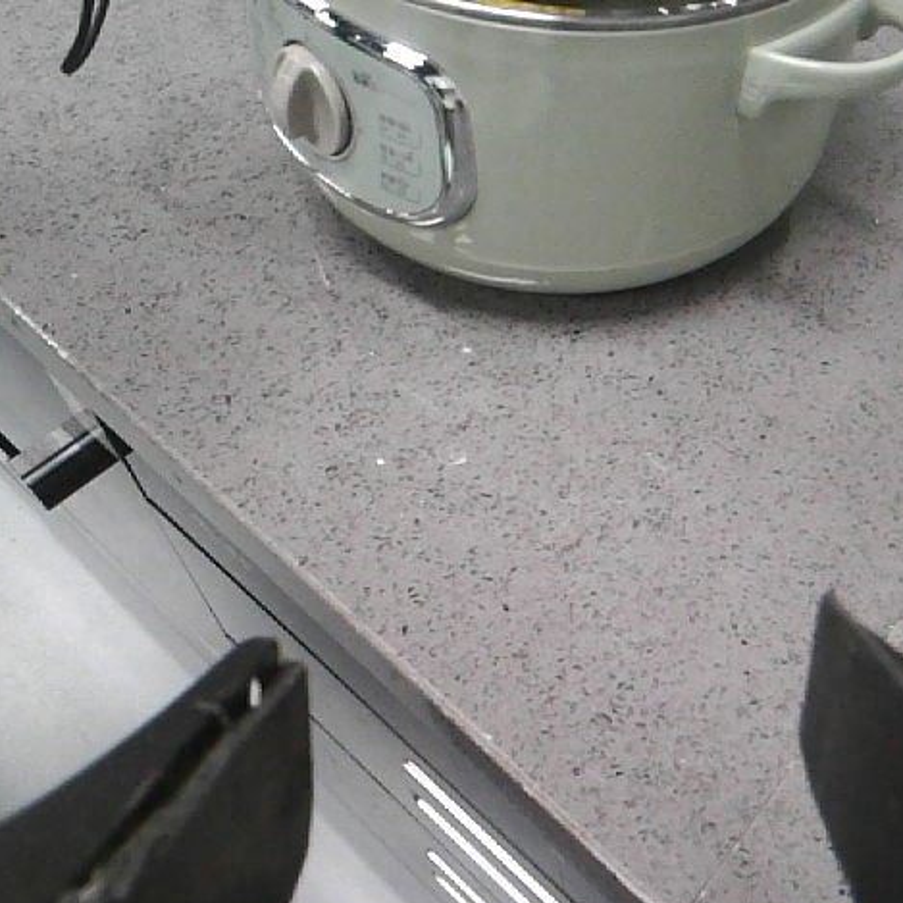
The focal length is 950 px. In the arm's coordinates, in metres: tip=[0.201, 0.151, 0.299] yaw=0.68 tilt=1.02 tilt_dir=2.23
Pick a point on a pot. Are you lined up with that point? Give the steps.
Pot: pixel (601, 145)
Where the gripper would land if lowered straight down: below the picture
Gap right in the picture ≈ 0.022 m
Gap up in the picture ≈ 0.231 m
Picture right, in the arm's axes = (cos(yaw), sin(yaw)) = (cos(0.68), sin(0.68)) = (0.778, 0.629)
Picture up, in the arm's axes = (-sin(yaw), cos(yaw)) = (-0.629, 0.778)
Move = gap right · picture right + gap up · picture up = 0.022 · (0.778, 0.629) + 0.231 · (-0.629, 0.778) = (-0.128, 0.194) m
Target = tip + move = (0.201, 0.151) + (-0.128, 0.194) = (0.073, 0.345) m
Length of the move = √((-0.128)² + 0.194²) = 0.232 m
Lined up (within 0.02 m)? 0.232 ≥ 0.02, so no
